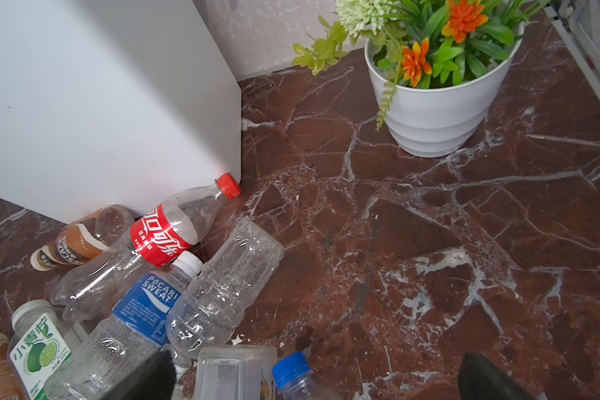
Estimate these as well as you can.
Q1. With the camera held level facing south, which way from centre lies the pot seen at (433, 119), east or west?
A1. West

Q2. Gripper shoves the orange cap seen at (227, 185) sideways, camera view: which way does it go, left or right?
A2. Left

